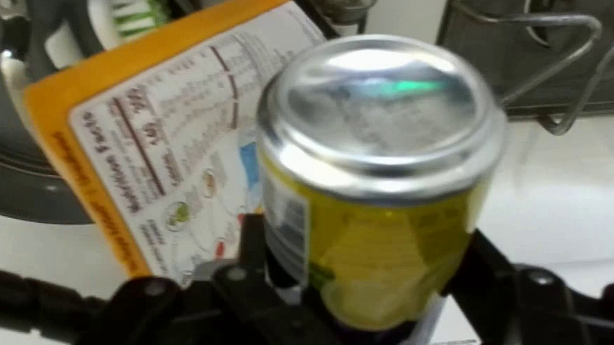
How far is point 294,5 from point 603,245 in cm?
40.5

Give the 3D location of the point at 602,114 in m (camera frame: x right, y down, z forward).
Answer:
(0.250, -0.049, 0.465)

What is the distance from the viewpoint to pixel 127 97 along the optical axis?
8.16 inches

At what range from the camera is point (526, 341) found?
9.5 cm

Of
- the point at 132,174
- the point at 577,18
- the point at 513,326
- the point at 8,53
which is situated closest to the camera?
the point at 513,326

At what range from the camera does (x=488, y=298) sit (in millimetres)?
140

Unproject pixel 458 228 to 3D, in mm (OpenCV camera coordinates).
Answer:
(34, 13, 118)

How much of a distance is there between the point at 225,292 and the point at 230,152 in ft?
0.485

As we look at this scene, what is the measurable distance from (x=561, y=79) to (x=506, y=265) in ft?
1.072

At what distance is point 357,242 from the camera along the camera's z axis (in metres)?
0.114

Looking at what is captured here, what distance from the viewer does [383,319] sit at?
13.7cm

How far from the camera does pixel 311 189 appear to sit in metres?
0.108

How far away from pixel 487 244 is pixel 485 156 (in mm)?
47

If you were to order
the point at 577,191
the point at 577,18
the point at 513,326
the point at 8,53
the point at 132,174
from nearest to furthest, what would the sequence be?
1. the point at 513,326
2. the point at 132,174
3. the point at 8,53
4. the point at 577,18
5. the point at 577,191

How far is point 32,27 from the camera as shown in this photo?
25.8 centimetres

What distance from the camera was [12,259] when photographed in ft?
1.411

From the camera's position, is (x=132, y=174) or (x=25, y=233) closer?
(x=132, y=174)

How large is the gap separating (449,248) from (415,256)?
0.010 meters

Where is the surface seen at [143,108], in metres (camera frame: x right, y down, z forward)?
(-0.069, -0.027, 0.212)

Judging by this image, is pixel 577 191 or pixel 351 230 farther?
pixel 577 191

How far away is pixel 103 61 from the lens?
0.664ft

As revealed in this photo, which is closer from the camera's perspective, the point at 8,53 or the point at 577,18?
the point at 8,53
